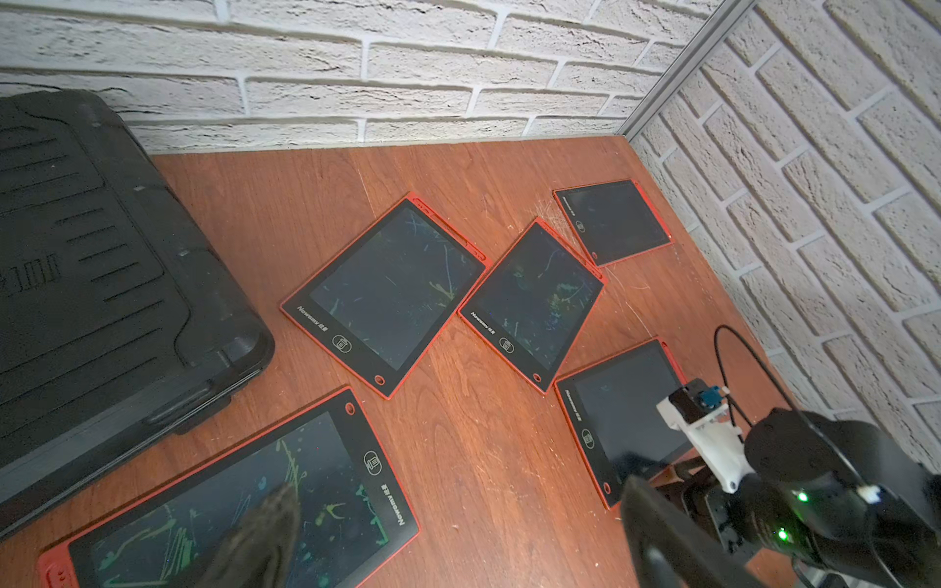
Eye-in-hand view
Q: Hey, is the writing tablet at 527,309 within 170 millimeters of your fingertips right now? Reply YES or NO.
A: NO.
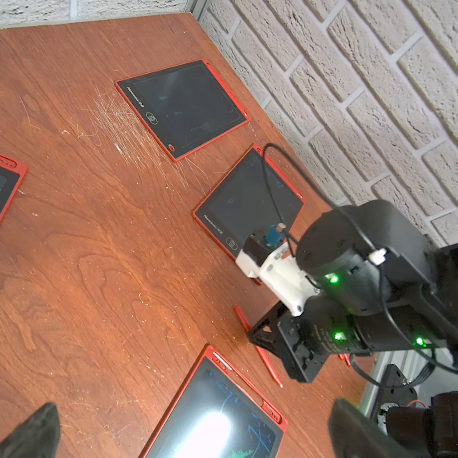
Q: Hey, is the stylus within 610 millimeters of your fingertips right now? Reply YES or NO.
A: YES.
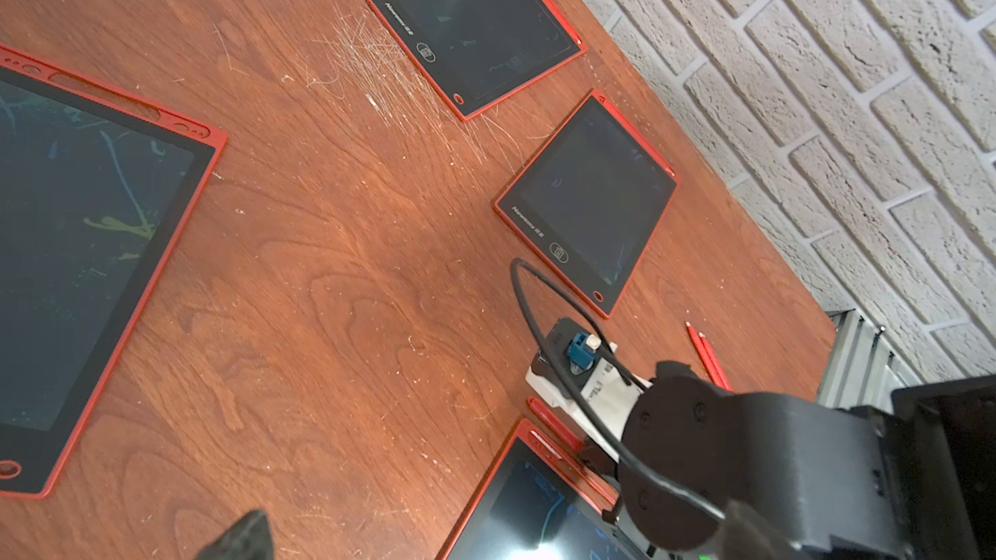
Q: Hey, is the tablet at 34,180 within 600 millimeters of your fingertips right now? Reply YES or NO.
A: YES.
